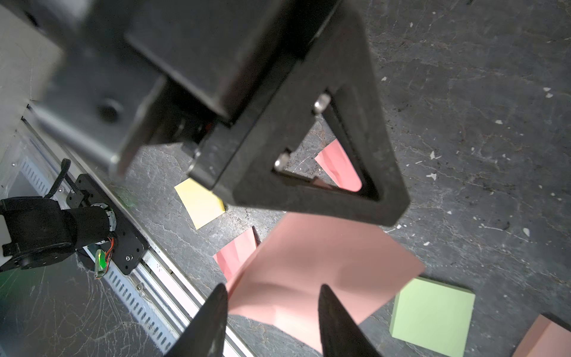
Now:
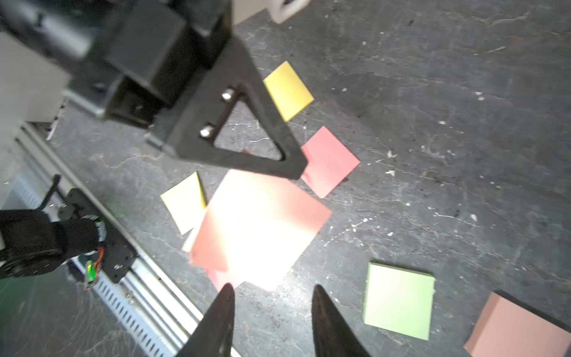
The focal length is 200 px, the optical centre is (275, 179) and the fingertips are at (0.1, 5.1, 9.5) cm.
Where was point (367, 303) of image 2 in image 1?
[395, 315]
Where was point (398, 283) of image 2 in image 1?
[431, 296]
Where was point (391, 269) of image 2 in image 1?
[425, 281]
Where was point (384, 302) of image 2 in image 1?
[414, 315]
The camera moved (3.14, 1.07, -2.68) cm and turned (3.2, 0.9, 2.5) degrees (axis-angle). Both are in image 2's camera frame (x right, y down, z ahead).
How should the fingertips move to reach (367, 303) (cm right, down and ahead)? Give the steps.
In image 1: (395, 315)
Lens distortion: small
Corrected for the turn = (395, 315) rotated by (-3.2, -0.9, -2.5) degrees = (402, 325)
Shift in x = 402 - 367 = 35 px
Pixels from centre = 402 - 275 = 127 px
Depth = (focal length * move right - pixels from centre * move ahead) / shift = (200 * 3.14 - 127 * (-2.68)) / 35 = (628 - (-340.36)) / 35 = 968.36 / 35 = 27.7 cm
Right of the camera ~ 12.8 cm
Down from the camera ~ 16.1 cm
From the fingertips = (right, down, depth) - fingertips = (12.8, 16.1, 27.7) - (0.1, 5.1, 9.5) = (12.7, 11.0, 18.2) cm
Is that point where the fingertips would close? no
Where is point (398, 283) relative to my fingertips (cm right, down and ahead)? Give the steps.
In image 1: (431, 296)
Lens distortion: small
Corrected for the turn = (431, 296) rotated by (-3.2, -0.9, -2.5) degrees = (436, 303)
Shift in x = 436 - 398 = 38 px
Pixels from centre = 436 - 275 = 161 px
Depth = (focal length * move right - pixels from centre * move ahead) / shift = (200 * 3.14 - 161 * (-2.68)) / 38 = (628 - (-431.48)) / 38 = 1059.48 / 38 = 27.9 cm
Right of the camera ~ 17.2 cm
Down from the camera ~ 13.5 cm
From the fingertips = (right, down, depth) - fingertips = (17.2, 13.5, 27.9) - (0.1, 5.1, 9.5) = (17.1, 8.4, 18.4) cm
Is that point where the fingertips would close? no
